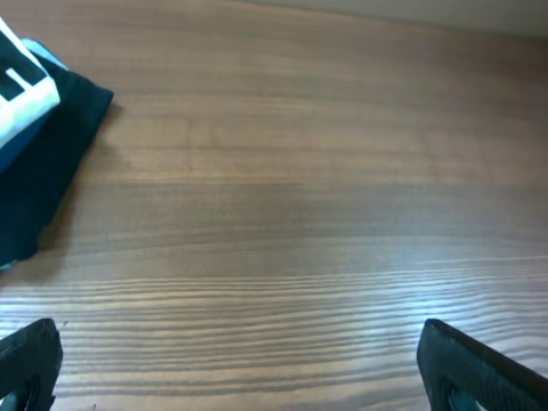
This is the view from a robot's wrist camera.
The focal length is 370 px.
Looking at this photo, what's the depth of the spot at x=227, y=246? (in meters) -> 0.422 m
The spot at x=428, y=226 farther than the spot at x=107, y=156 by? (in meters) -> 0.091 m
Please tell me whether the spot at x=462, y=190 or the spot at x=94, y=89 is farther from the camera. -> The spot at x=462, y=190
